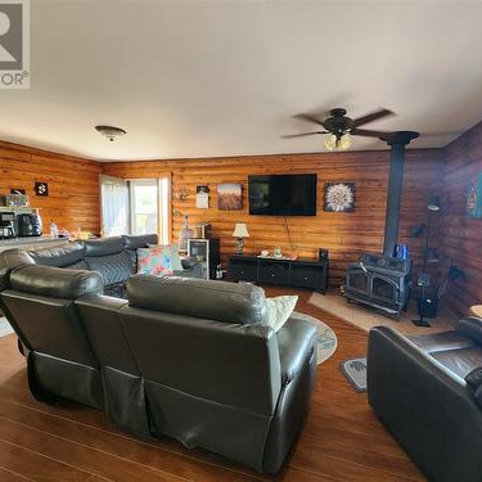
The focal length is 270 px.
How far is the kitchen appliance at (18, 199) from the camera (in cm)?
419.1
